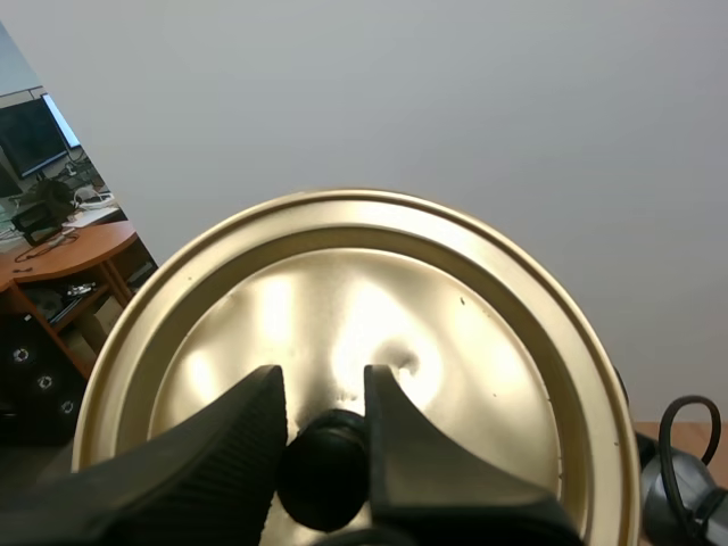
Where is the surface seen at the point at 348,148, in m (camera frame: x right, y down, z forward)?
(-0.025, -0.131, 0.468)

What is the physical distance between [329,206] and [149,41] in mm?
420

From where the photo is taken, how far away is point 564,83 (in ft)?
1.30

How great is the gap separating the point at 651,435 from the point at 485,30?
546 millimetres

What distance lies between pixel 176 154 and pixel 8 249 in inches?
95.21

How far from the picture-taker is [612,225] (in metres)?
0.46

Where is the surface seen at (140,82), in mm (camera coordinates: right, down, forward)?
(-248, -204, 469)

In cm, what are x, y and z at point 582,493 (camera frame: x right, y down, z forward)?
(5.9, 6.2, 12.3)

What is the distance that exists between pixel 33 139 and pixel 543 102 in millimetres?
3278

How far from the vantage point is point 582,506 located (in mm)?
122

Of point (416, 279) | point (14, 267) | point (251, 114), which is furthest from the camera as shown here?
point (14, 267)

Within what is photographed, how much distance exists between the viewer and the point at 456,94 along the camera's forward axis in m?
0.42

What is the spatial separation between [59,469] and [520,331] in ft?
8.16

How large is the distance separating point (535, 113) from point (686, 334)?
1.066 feet

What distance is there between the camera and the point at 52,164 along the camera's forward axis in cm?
284.3

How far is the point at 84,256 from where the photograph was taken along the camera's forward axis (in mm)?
1898

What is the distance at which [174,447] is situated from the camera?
0.07 meters

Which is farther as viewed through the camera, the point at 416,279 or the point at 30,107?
the point at 30,107

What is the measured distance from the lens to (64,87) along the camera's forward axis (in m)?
0.48

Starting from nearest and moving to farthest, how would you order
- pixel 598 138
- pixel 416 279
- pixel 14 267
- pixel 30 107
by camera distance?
pixel 416 279, pixel 598 138, pixel 14 267, pixel 30 107

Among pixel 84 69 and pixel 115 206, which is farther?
pixel 115 206

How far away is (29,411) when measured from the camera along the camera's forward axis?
201.1 cm

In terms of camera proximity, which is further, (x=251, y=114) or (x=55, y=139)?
(x=55, y=139)
